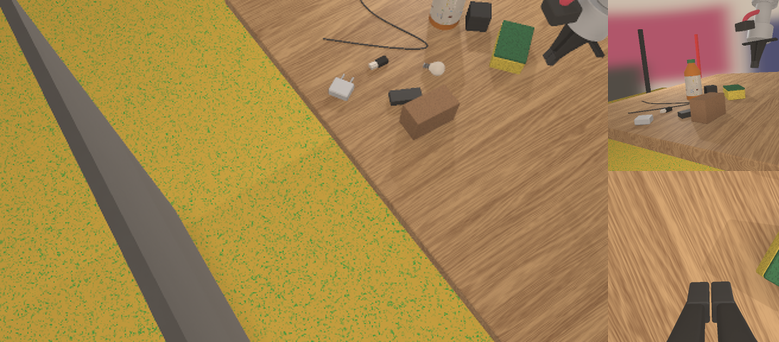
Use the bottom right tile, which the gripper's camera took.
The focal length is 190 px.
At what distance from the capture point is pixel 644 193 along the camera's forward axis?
0.215 m

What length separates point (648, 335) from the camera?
8.96 inches

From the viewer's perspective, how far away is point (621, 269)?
224 mm

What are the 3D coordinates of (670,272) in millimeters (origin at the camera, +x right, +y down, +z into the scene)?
(-26, 18, 220)

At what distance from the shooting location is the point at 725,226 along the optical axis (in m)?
0.210

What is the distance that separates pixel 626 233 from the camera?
0.221 metres

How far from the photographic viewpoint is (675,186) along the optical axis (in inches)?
8.33

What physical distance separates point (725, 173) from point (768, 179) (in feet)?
0.153

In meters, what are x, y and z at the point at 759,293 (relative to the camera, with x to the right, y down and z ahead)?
(0.074, 0.042, 0.212)

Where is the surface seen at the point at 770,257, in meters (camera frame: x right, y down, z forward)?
(0.076, 0.001, 0.186)

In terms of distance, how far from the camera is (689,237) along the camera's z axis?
0.215m

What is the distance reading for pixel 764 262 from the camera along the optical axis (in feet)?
0.643

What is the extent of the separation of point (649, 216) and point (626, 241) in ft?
0.126

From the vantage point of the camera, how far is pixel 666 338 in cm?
22.6
